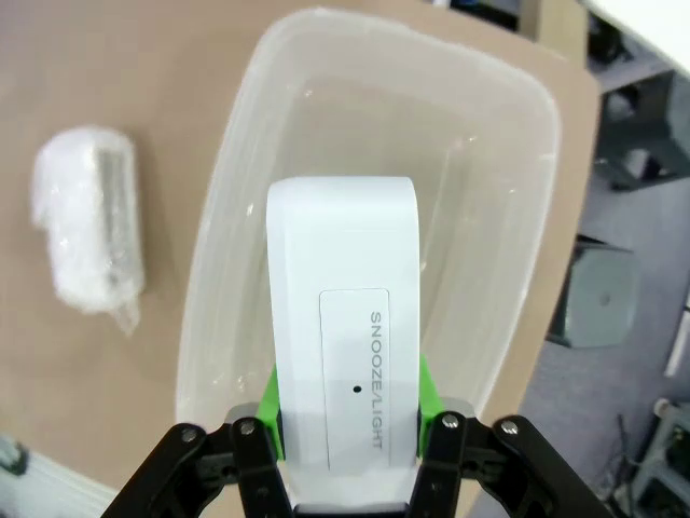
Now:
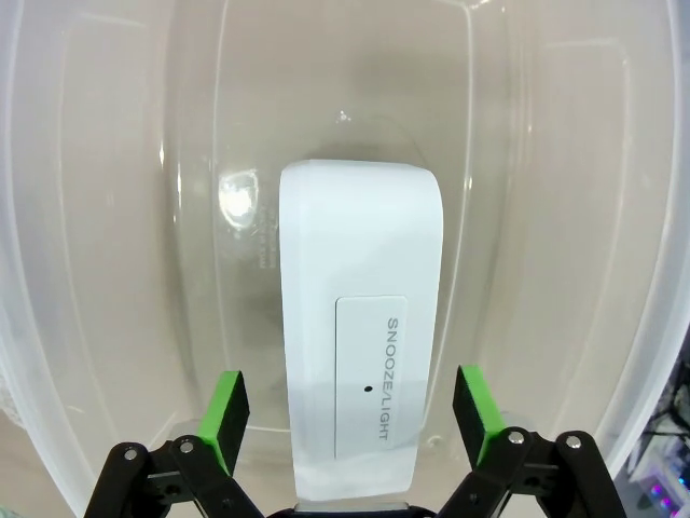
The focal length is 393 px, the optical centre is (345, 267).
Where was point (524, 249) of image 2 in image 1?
[454, 285]
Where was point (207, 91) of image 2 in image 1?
[304, 166]
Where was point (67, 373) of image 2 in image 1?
[150, 312]
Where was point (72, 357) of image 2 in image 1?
[161, 301]
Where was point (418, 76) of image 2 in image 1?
[413, 184]
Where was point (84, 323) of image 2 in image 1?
[182, 279]
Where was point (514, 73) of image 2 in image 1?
[464, 190]
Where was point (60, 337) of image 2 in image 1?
[159, 285]
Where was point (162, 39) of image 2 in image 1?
[285, 129]
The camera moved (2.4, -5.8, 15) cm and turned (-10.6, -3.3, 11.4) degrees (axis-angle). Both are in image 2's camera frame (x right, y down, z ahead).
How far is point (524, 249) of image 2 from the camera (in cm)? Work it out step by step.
Same point in image 1: (454, 285)
Lens distortion: too large to triangulate
Depth ~ 17.6 cm
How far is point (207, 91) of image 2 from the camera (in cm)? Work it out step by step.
Same point in image 1: (304, 166)
Lens distortion: too large to triangulate
Depth ~ 15.9 cm
